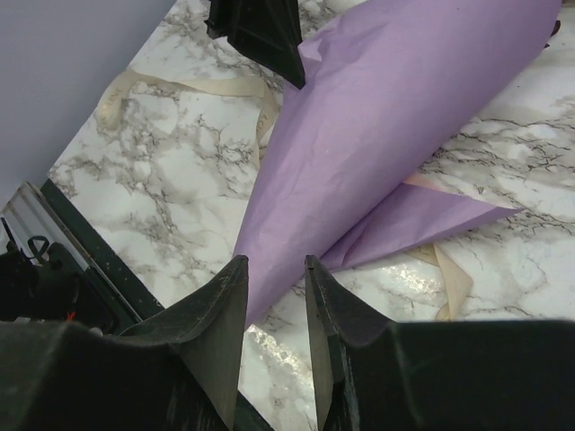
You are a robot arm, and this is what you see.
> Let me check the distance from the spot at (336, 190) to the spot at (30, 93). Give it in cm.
57.1
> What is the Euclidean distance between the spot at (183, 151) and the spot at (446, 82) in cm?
34.0
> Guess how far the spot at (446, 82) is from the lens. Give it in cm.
27.2
